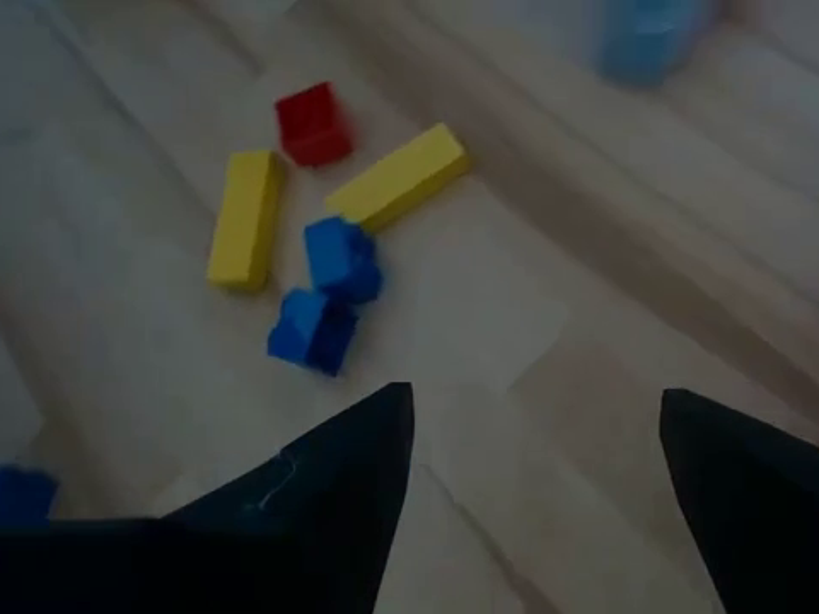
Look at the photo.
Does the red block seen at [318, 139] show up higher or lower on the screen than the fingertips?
higher

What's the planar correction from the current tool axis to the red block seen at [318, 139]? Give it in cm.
left 9.9, up 3.8

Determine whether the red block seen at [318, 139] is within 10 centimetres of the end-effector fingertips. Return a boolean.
false

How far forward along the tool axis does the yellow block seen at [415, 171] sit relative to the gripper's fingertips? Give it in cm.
18.2

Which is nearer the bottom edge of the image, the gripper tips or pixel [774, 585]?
pixel [774, 585]

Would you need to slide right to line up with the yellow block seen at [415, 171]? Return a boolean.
false

